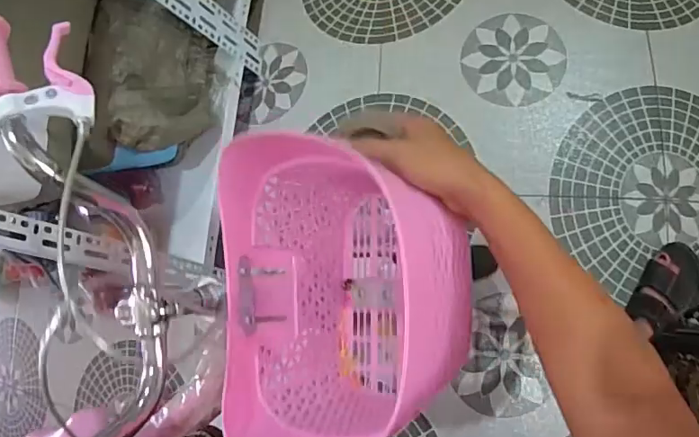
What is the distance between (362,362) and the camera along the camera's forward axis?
0.529m

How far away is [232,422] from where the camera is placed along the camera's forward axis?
0.426m

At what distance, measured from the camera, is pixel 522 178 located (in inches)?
34.30

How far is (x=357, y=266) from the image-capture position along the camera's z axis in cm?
53.3

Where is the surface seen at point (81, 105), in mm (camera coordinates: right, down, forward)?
(-196, -89, 372)

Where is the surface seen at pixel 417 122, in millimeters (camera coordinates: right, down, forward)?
(60, -84, 478)

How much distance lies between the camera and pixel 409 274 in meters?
0.335

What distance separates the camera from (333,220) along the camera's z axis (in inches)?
21.47

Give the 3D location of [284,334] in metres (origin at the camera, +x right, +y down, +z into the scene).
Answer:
(-0.059, 0.105, 0.493)

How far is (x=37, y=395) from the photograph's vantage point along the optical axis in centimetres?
123.1

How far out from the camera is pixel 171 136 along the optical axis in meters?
0.916

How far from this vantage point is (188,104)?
980 mm
